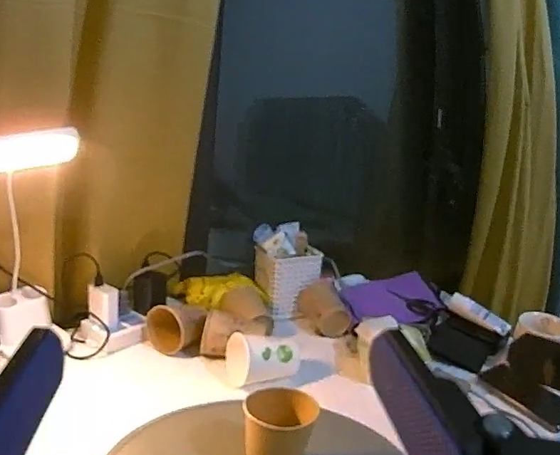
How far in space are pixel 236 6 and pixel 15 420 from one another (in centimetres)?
87.1

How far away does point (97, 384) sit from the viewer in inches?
19.65

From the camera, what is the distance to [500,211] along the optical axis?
1.21 m

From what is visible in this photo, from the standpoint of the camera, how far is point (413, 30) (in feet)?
4.30

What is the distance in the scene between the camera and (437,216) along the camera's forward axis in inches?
51.09

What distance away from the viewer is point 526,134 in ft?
3.82

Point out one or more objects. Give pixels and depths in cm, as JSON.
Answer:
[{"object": "brown paper cup", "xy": [281, 433], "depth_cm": 34.8}]

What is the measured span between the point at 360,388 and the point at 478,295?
86.4cm

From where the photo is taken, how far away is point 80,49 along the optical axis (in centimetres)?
55.2

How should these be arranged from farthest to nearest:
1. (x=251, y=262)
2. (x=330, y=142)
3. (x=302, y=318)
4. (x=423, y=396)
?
(x=330, y=142) → (x=251, y=262) → (x=302, y=318) → (x=423, y=396)

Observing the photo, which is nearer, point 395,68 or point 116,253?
point 116,253

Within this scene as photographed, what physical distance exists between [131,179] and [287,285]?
1.061 feet

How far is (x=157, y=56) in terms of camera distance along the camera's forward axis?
0.59 metres

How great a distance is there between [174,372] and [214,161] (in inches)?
16.20

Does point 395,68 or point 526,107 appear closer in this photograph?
point 526,107

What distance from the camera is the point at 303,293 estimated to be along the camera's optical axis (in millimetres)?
768

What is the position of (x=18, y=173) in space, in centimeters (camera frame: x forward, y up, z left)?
(50.3, 7.3, 34.5)

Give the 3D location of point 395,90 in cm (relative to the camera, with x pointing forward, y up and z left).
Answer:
(135.8, 44.5, -38.9)
